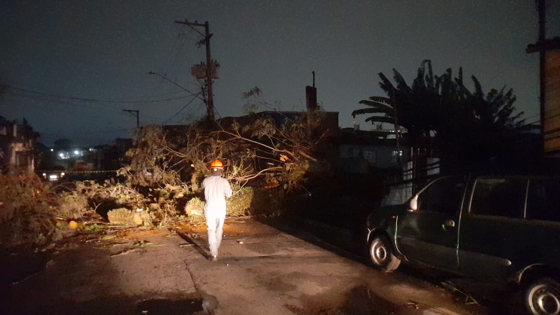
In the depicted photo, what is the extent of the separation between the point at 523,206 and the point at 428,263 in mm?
1675

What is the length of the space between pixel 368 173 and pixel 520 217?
11.5 metres

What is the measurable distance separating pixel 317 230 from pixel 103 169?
40718 mm

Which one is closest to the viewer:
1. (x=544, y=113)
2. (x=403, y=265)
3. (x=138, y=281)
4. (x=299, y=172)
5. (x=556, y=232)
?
(x=556, y=232)

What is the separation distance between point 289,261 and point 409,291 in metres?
2.32

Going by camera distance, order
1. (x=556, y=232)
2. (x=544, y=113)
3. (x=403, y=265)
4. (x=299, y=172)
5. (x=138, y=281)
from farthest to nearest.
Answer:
(x=299, y=172)
(x=544, y=113)
(x=403, y=265)
(x=138, y=281)
(x=556, y=232)

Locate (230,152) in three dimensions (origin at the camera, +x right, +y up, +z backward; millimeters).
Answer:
(-1733, 191, -14969)

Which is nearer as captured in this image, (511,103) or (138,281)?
(138,281)

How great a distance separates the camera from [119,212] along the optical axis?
1071cm

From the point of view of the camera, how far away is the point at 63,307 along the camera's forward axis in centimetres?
519

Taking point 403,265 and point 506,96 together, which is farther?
point 506,96

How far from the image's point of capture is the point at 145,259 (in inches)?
299

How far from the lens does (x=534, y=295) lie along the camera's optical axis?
15.9 feet

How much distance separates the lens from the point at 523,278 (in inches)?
197

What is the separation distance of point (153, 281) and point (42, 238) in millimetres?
3927

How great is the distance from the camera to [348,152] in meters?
22.6

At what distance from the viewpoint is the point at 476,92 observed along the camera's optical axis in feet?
72.8

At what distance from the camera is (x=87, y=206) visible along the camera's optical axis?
11945 millimetres

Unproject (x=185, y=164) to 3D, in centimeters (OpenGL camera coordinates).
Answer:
(-339, -24, -1535)

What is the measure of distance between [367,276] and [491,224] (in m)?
2.24

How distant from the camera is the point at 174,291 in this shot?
5859mm

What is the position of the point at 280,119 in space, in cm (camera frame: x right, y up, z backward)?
(3, 185, -2094)

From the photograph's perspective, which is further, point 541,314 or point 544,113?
point 544,113
